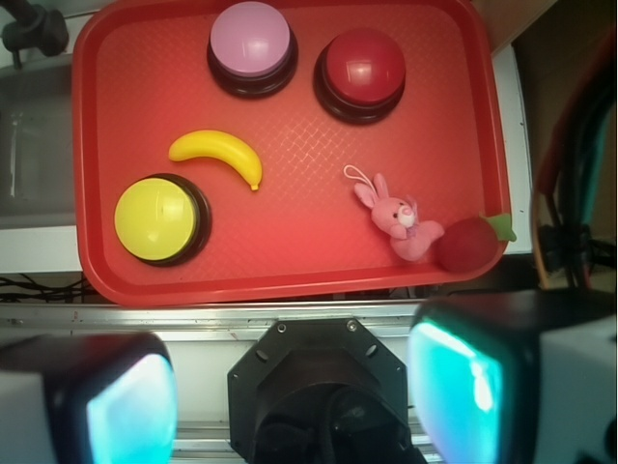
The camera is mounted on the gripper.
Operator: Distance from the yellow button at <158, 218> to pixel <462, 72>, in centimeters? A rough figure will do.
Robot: Estimated: 32 cm.
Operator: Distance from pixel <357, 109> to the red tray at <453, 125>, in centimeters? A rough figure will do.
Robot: Estimated: 10 cm.
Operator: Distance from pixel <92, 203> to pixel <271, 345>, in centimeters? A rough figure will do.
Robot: Estimated: 21 cm.
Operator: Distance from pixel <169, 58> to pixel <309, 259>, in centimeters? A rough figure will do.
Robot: Estimated: 24 cm.
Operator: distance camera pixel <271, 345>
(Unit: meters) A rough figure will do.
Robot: Roughly 0.26 m from the viewpoint.
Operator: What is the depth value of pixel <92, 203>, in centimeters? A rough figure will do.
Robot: The camera is 28 cm from pixel <92, 203>.
